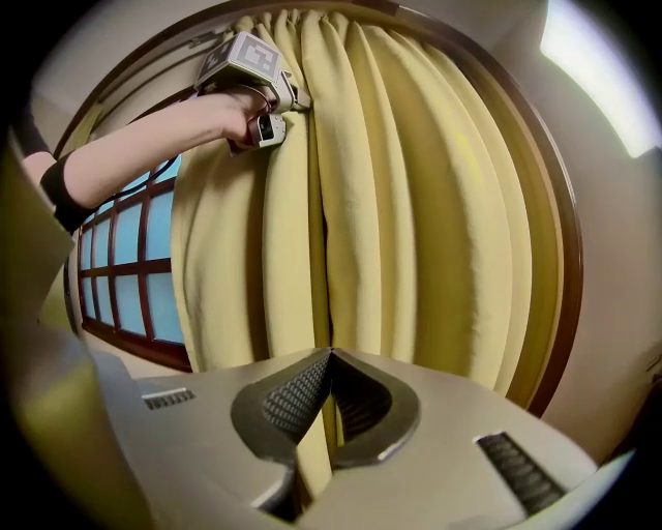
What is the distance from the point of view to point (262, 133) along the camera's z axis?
0.179 metres

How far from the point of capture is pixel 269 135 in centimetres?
18.5

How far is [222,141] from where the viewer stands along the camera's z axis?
0.664ft
